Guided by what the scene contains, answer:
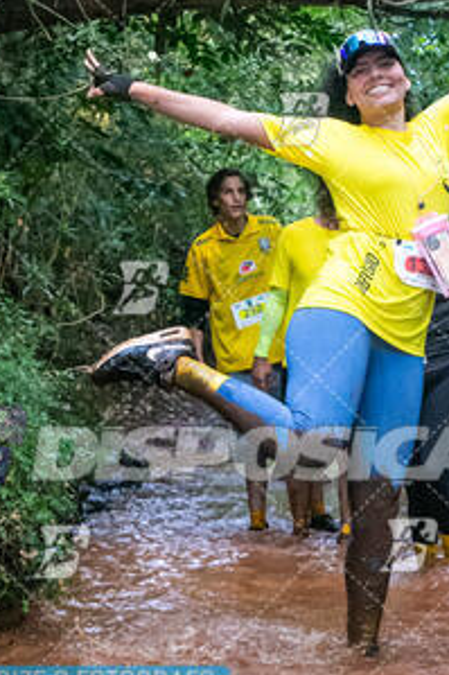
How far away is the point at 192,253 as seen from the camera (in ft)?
20.7

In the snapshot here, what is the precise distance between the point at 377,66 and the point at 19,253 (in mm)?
3307

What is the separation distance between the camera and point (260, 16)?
6200 mm

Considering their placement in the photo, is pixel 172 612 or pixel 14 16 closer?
pixel 172 612

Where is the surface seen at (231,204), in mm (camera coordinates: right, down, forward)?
(35, -672, 6094)

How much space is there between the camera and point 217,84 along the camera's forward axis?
337 inches

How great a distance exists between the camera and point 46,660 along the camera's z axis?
3.85m

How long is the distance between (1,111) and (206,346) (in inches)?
119

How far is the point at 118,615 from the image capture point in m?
4.43

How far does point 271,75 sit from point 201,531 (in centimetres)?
328

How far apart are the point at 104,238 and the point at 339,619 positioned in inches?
157

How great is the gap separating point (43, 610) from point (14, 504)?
0.54 meters

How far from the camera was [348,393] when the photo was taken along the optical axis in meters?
3.45

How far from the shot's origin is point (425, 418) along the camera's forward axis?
16.0 feet

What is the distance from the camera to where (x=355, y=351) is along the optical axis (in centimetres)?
347

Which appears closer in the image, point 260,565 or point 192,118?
point 192,118

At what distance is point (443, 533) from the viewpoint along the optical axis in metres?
5.24

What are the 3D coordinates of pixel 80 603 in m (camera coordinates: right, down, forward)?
(-0.54, 1.00, 4.59)

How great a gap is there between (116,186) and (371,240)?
14.7 feet

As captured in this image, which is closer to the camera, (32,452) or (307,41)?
(32,452)

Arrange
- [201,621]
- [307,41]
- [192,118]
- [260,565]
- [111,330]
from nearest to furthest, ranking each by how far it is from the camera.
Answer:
[192,118] → [201,621] → [260,565] → [307,41] → [111,330]

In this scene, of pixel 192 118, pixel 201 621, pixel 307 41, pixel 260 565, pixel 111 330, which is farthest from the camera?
pixel 111 330

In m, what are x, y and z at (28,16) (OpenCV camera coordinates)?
(-0.90, -1.47, 5.59)
